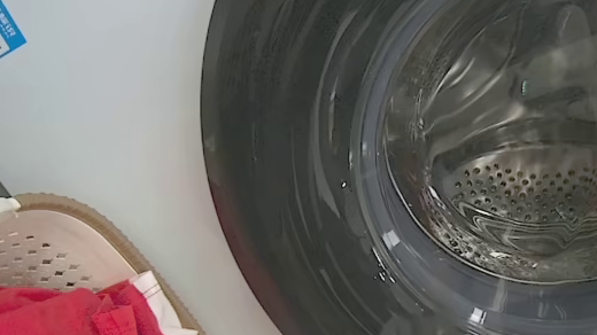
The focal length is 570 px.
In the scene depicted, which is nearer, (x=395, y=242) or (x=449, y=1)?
(x=449, y=1)

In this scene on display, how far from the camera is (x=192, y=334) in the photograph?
1.499ft

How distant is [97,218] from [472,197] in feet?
0.878

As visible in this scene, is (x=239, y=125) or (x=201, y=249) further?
(x=201, y=249)

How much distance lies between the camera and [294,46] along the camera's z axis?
34.6 cm

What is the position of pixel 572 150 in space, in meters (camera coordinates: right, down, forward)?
(0.186, -0.013, 0.363)

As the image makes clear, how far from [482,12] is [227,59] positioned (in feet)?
0.514

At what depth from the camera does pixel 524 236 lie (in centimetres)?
39.9

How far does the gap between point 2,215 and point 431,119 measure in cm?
27.4

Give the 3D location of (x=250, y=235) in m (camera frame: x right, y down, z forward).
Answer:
(-0.031, 0.048, 0.401)

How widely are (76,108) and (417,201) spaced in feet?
0.830

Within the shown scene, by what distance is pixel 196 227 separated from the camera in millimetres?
458

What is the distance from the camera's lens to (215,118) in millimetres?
377

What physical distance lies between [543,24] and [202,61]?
220 millimetres

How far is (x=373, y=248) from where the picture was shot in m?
0.410

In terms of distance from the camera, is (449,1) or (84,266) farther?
(84,266)

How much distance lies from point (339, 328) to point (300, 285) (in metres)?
0.043

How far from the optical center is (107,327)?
1.305 feet

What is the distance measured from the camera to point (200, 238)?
0.462 meters

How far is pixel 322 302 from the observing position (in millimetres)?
400

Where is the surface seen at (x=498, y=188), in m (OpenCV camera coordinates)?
(0.144, 0.015, 0.394)
